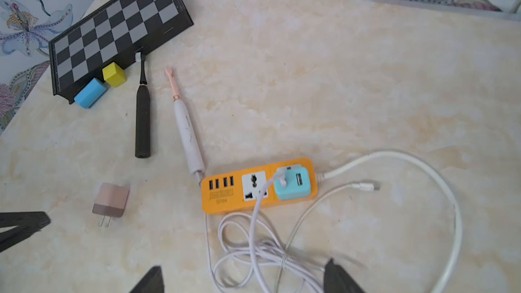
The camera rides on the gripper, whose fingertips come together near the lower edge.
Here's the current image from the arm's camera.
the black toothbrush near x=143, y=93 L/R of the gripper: left
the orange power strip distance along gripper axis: 20.9cm
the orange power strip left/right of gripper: left
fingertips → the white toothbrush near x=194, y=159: 29.2cm
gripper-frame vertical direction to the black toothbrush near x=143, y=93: down
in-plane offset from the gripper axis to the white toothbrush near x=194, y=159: left 8.2cm, down 9.9cm
